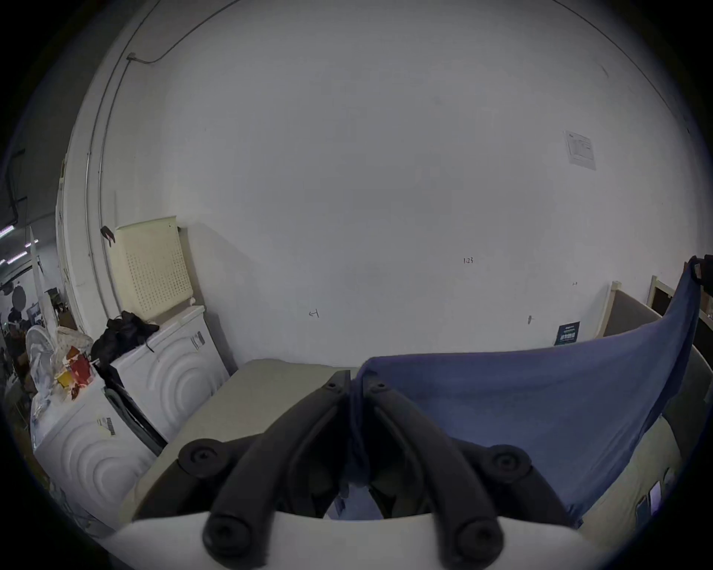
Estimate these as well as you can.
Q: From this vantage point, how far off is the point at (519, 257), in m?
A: I'd say 0.671 m.
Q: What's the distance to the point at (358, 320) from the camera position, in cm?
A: 87.6 cm.
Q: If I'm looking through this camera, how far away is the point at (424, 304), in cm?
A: 80.3 cm or so.
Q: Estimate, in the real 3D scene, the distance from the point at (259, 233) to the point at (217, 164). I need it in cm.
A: Looks like 43.9 cm.
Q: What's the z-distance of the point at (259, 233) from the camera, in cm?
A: Depth: 83.3 cm.
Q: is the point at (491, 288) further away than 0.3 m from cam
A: Yes.
